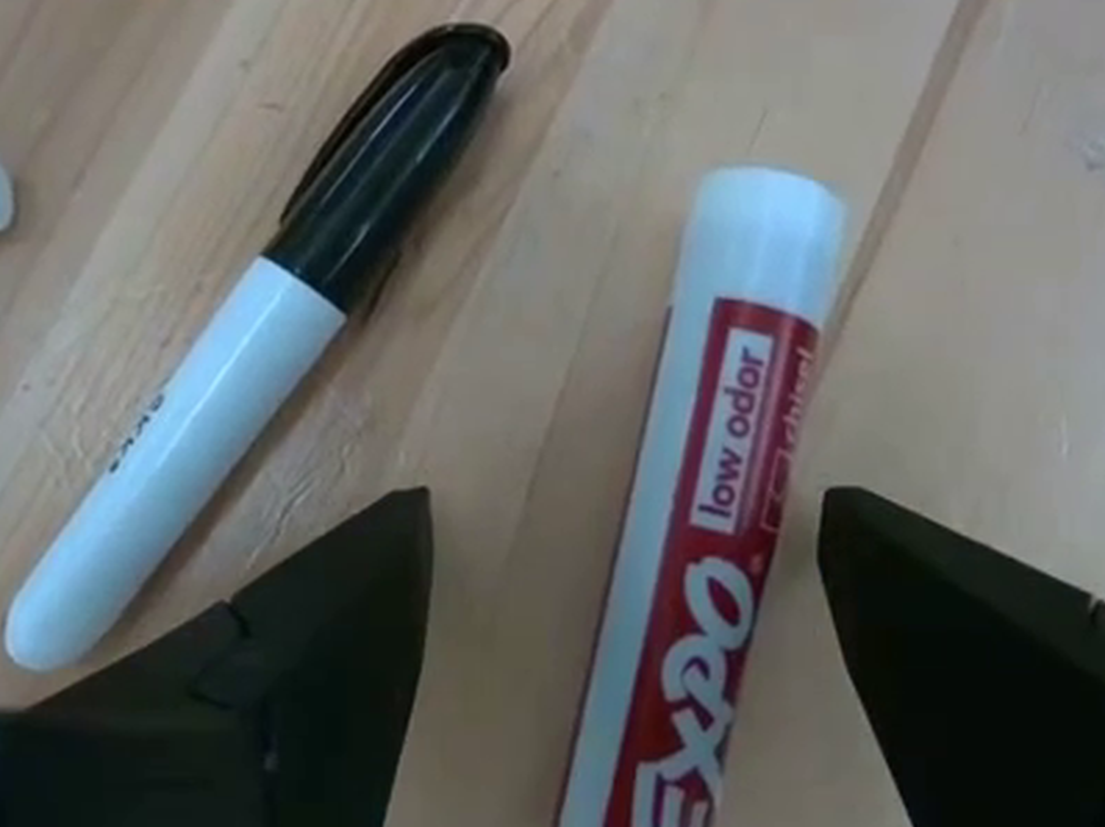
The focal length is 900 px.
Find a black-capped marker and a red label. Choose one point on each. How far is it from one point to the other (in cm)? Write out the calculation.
Black-capped marker: pixel (204, 414), depth: about 9.4 cm
Red label: pixel (728, 536), depth: about 9.0 cm
Gap across the image: about 5.6 cm
Depth gap = 9.4 - 9.0 = 0.4 cm
Straight-line distance = sqrt(gap across the image^2 + depth gap^2) = sqrt(5.6^2 + 0.4^2) = 5.6 cm
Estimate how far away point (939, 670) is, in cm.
8.1
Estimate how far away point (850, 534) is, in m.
0.099
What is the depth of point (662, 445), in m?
0.093
